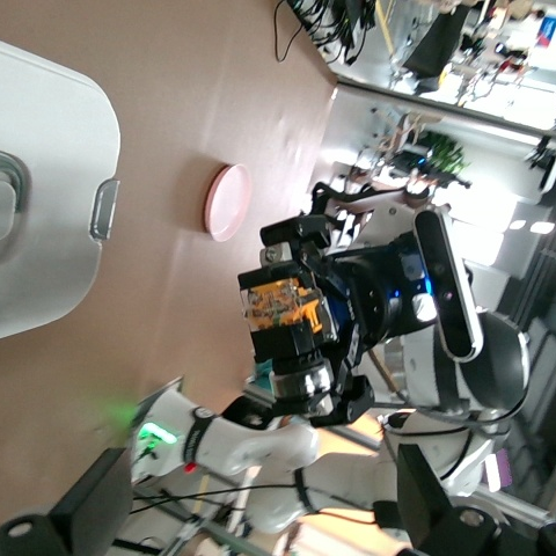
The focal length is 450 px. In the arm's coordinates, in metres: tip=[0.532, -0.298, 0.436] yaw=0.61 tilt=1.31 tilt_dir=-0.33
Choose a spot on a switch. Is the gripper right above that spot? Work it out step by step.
Switch: at (283, 315)
Spot straight below the gripper: left of the picture
Gap right in the picture ≈ 0.084 m
Gap up in the picture ≈ -0.058 m
Picture right, in the arm's axes = (cos(yaw), sin(yaw)) = (cos(0.61), sin(0.61)) = (0.820, 0.573)
Picture up, in the arm's axes = (-sin(yaw), cos(yaw)) = (-0.573, 0.820)
Move = gap right × picture right + gap up × picture up = 0.084 × (0.820, 0.573) + (-0.058) × (-0.573, 0.820) = (0.102, 0.001) m
Target = tip + move = (0.532, -0.298) + (0.102, 0.001) = (0.634, -0.297) m
Distance to move = √(0.102² + 0.001²) = 0.102 m
Lined up (within 0.02 m)? 0.102 ≥ 0.02, so no
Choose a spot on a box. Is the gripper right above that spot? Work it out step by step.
Box: at (14, 266)
Spot straight below the gripper: left of the picture
Gap right in the picture ≈ 0.078 m
Gap up in the picture ≈ -0.143 m
Picture right, in the arm's axes = (cos(yaw), sin(yaw)) = (cos(0.61), sin(0.61)) = (0.820, 0.573)
Picture up, in the arm's axes = (-sin(yaw), cos(yaw)) = (-0.573, 0.820)
Move = gap right × picture right + gap up × picture up = 0.078 × (0.820, 0.573) + (-0.143) × (-0.573, 0.820) = (0.146, -0.073) m
Target = tip + move = (0.532, -0.298) + (0.146, -0.073) = (0.678, -0.371) m
Distance to move = √(0.146² + (-0.073)²) = 0.163 m
Lined up (within 0.02 m)? 0.163 ≥ 0.02, so no
